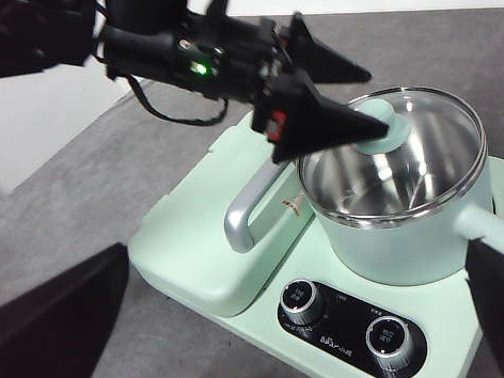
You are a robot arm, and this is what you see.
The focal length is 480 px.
Input: If a robot mixed up left and right and fetched what it thought was the left one of the lid and the knob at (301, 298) in this image, which would it bring, the lid or the knob?
Output: the lid
Input: In image pixel coordinates, with x growing rightward, does the lid have a smaller x value than the knob?
Output: no
Input: Turn the image a quarter turn counterclockwise. Which of the lid or the knob would then be further left?
Output: the lid
